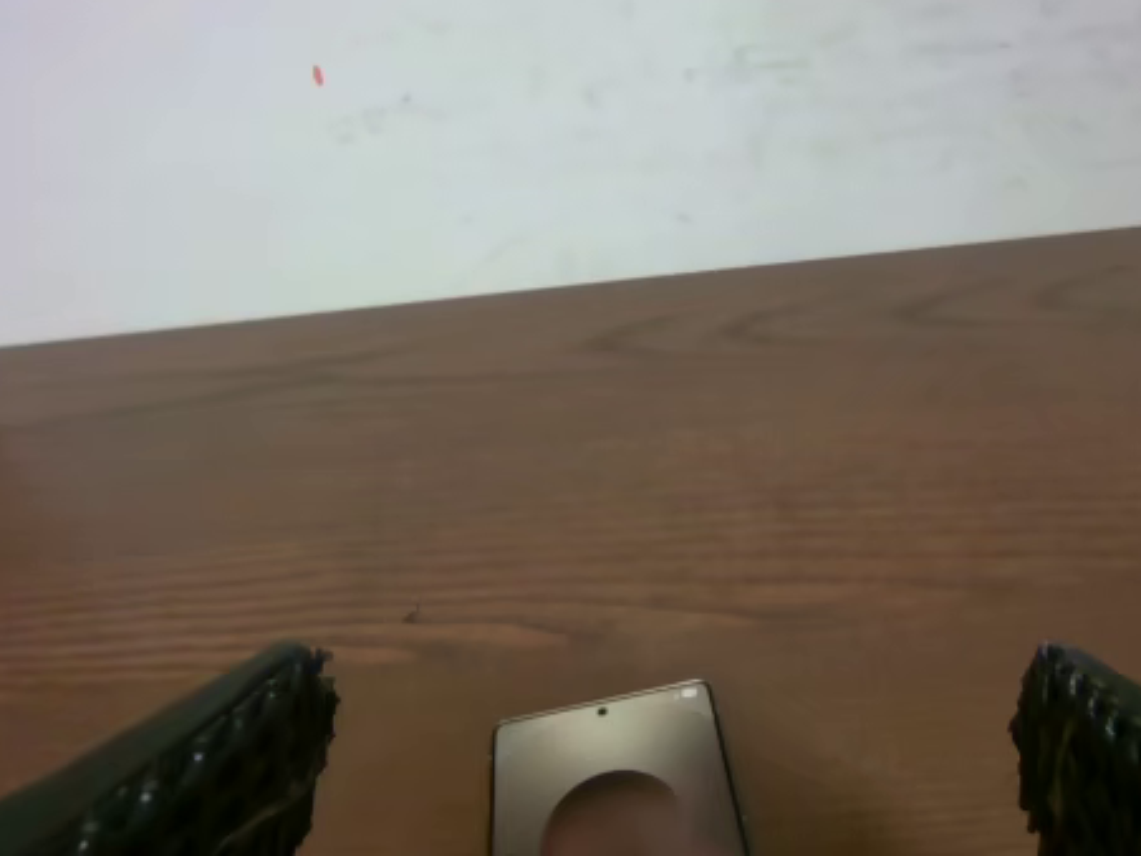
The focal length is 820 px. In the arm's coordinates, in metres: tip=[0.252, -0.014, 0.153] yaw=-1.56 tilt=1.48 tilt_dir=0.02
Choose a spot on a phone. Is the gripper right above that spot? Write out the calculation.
Phone: at (609, 781)
Going straight down, the gripper lands: below the image
Offset right in the image ≈ -0.035 m
Offset up in the image ≈ 0.093 m
Image right, in the arm's axes = (cos(yaw), sin(yaw)) = (cos(-1.56), sin(-1.56)) = (0.011, -1.000)
Image up, in the arm's axes = (-sin(yaw), cos(yaw)) = (1.000, 0.011)
Move = offset right · image right + offset up · image up = -0.035 · (0.011, -1.000) + 0.093 · (1.000, 0.011) = (0.093, 0.036) m
New position = tip + move = (0.252, -0.014) + (0.093, 0.036) = (0.345, 0.022) m
Length of the move = √(0.093² + 0.036²) = 0.100 m
Lined up (within 0.02 m)? 0.100 ≥ 0.02, so no
